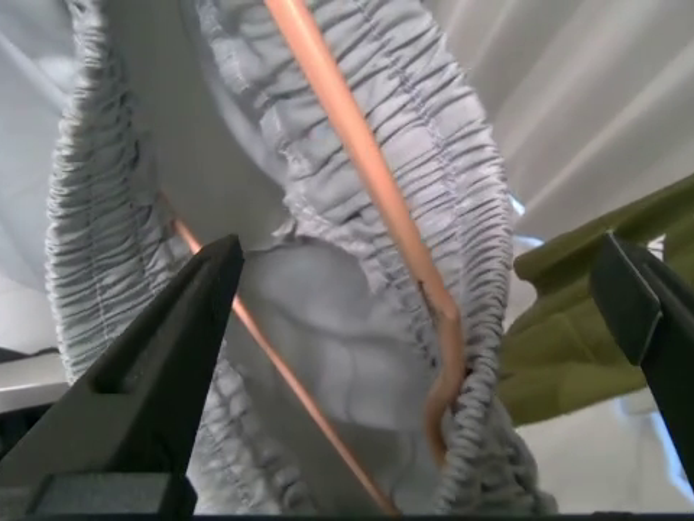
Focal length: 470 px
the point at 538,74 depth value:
47.4 inches
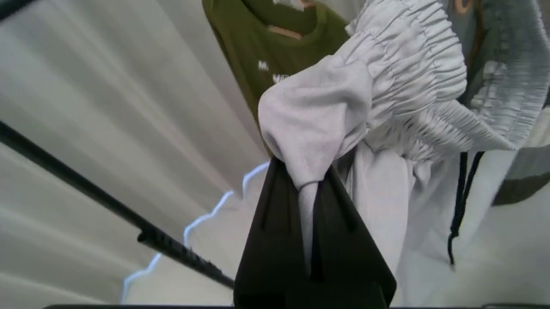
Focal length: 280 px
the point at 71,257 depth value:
46.3 inches
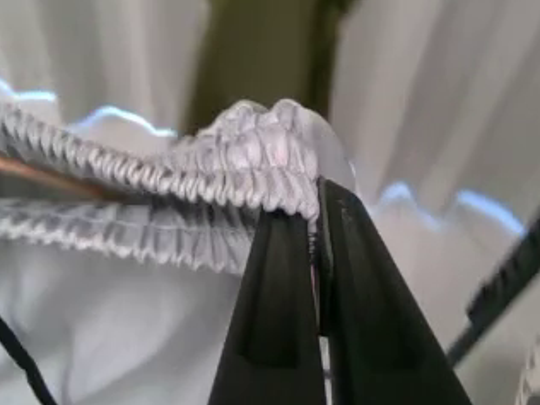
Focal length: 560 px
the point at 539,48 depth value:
41.5 inches
